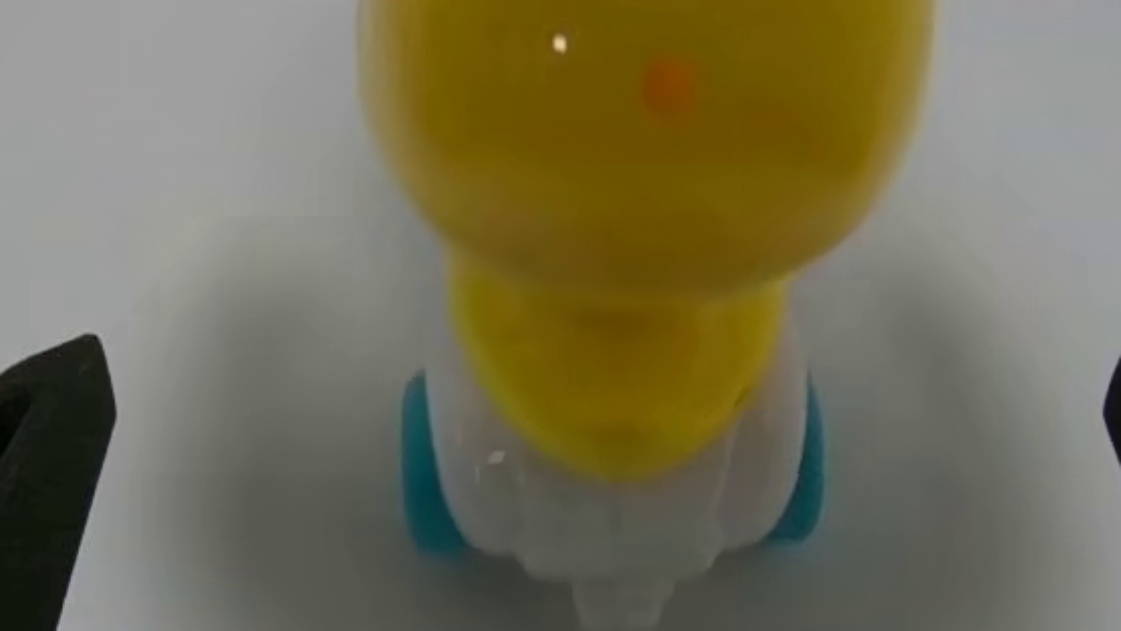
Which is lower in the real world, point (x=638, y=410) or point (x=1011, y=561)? It's point (x=1011, y=561).
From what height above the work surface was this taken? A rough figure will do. The camera is at 194 millimetres.
